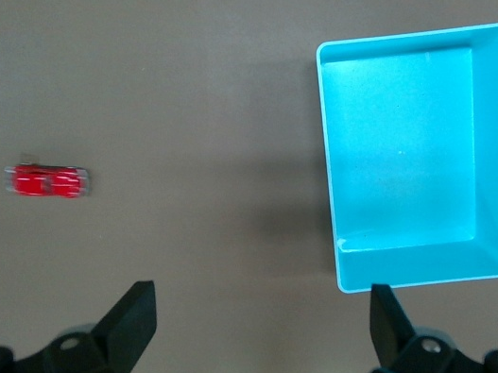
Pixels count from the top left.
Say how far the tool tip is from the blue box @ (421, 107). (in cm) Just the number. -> 44.4
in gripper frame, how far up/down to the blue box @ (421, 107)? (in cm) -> 9.4 up
